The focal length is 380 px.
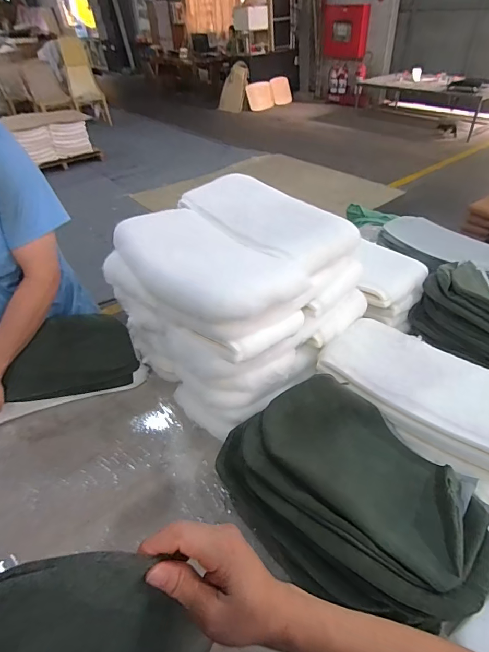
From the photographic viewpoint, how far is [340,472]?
0.697 metres

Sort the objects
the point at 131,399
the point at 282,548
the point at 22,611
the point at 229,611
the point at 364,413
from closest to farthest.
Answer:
the point at 22,611
the point at 229,611
the point at 282,548
the point at 364,413
the point at 131,399

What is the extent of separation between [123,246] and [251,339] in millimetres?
357

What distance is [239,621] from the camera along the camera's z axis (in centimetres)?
28.4

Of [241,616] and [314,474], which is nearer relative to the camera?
[241,616]

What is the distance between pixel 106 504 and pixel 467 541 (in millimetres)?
702

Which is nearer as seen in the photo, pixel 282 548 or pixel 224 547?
pixel 224 547

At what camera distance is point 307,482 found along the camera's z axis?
684 mm

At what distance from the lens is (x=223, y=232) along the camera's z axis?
0.865 meters

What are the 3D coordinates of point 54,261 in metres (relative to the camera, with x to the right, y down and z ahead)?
(-0.432, -0.139, 0.914)

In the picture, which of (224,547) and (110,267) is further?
(110,267)

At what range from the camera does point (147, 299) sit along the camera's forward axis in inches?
30.49

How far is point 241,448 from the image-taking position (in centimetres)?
77.1

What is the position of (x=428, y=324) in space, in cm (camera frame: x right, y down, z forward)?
(52.8, 0.2, 105.5)

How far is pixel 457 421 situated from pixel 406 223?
3.558 feet

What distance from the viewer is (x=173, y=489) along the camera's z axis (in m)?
0.826

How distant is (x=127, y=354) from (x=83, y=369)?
4.48 inches

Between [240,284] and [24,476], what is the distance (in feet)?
2.300

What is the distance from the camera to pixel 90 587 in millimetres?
257

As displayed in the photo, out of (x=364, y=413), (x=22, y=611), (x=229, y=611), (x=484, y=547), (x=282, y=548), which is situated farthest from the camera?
(x=364, y=413)

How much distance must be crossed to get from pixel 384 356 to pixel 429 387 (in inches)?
4.79

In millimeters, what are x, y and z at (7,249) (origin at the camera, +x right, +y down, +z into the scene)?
(-502, -156, 862)

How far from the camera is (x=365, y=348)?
871 millimetres
